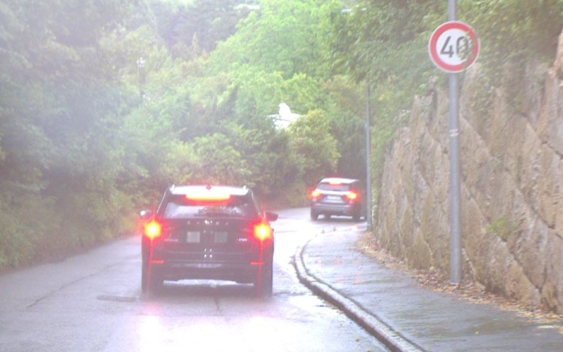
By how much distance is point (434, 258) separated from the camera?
3093cm

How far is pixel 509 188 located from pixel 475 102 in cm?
452

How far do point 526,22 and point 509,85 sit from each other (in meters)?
1.07

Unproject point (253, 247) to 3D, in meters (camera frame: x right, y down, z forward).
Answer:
(-0.35, 0.91, 26.40)

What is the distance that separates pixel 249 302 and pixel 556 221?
16.2ft

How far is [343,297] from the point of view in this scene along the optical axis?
84.8 feet

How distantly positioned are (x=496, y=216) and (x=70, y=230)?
61.0 feet

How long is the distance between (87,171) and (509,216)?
24.0 meters

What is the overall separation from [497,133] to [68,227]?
1802cm

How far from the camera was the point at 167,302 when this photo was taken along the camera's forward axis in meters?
24.1

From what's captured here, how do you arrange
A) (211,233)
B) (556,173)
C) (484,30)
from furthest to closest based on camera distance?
(211,233) > (484,30) > (556,173)

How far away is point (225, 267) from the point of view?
26472 mm

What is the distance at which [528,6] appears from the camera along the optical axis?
2080 cm

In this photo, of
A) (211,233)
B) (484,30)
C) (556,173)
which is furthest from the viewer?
(211,233)

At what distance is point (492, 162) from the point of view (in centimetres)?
2550

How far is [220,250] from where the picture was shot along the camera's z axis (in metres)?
26.4

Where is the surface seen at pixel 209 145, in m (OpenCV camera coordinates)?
(-2.68, -1.11, 77.01)

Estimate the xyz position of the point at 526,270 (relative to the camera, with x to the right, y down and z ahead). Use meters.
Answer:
(2.59, 0.99, 22.08)

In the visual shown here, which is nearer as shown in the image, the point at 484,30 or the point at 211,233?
the point at 484,30

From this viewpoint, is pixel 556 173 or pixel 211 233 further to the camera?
pixel 211 233

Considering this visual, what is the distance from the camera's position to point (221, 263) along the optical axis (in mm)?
26326

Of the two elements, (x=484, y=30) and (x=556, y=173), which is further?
(x=484, y=30)

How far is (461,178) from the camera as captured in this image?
96.7ft
